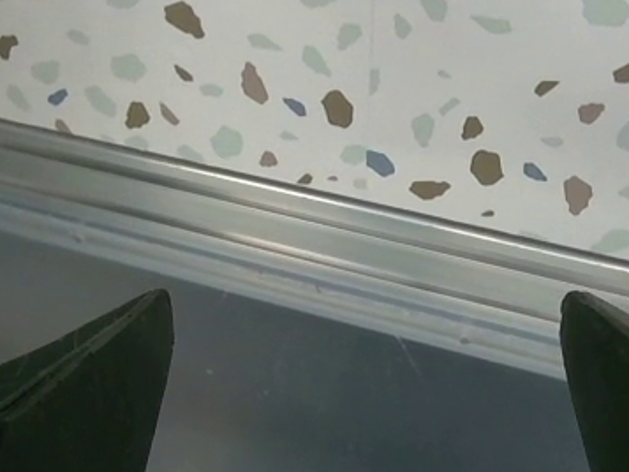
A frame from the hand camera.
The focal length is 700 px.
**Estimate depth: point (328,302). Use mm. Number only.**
394

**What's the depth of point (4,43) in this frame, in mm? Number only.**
356

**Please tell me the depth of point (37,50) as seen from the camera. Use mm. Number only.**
351

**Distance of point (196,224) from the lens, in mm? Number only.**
393

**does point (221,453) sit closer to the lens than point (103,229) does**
no

